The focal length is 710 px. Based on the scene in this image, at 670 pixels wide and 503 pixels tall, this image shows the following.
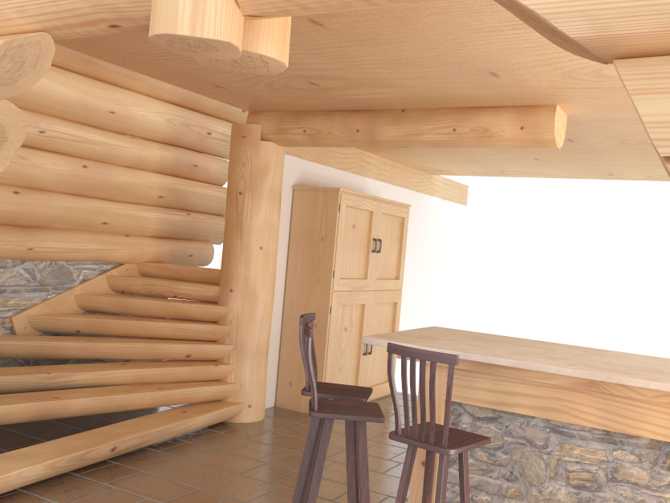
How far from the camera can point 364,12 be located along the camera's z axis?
3.81 metres

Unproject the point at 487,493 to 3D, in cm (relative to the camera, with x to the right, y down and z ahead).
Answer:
(88, 139, 405)

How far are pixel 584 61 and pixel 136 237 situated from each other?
4.86m

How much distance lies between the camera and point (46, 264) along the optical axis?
21.7 ft

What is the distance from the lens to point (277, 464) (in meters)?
5.69

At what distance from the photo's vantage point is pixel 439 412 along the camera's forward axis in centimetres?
416

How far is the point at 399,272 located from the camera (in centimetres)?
887

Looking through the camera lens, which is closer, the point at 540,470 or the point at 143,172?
the point at 540,470

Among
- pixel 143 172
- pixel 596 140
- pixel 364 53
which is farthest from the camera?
pixel 143 172

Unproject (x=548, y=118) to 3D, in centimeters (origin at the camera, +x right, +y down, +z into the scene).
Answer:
(166, -104, 555)

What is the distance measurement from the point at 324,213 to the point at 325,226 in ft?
0.45

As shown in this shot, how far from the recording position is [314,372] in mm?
4257

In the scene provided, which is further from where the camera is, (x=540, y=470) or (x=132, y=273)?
(x=132, y=273)

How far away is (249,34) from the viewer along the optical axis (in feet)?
10.7

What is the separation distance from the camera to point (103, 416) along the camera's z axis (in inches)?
264

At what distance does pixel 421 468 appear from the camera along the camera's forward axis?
420 cm

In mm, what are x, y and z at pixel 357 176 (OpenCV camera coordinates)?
(283, -938, 8978)

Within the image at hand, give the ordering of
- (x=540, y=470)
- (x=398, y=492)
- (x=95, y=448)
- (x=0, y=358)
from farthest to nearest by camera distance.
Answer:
(x=0, y=358), (x=95, y=448), (x=540, y=470), (x=398, y=492)

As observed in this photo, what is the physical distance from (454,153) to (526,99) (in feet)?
10.3

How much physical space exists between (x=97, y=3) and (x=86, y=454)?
3150mm

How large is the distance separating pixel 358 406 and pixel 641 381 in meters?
1.57

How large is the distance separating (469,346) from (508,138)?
221cm
